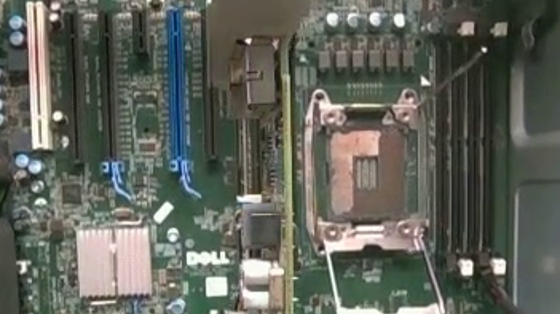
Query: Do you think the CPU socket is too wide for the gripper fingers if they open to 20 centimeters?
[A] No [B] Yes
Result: [A]
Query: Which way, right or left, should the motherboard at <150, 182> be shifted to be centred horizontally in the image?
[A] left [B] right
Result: [B]
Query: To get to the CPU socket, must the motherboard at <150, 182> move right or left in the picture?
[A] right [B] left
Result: [A]
